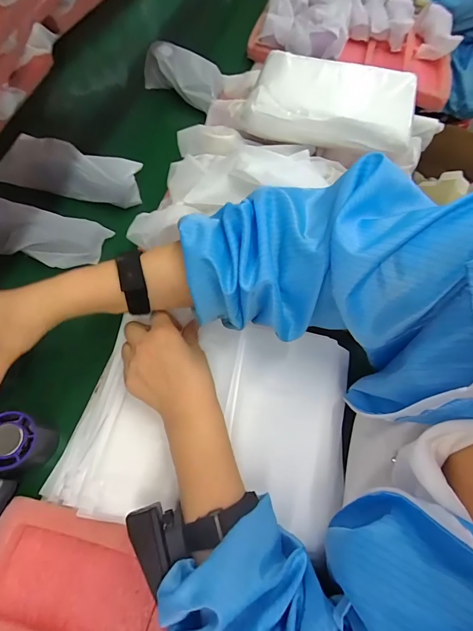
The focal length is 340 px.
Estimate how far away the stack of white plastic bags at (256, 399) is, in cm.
37.7
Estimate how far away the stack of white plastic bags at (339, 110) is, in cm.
52.0
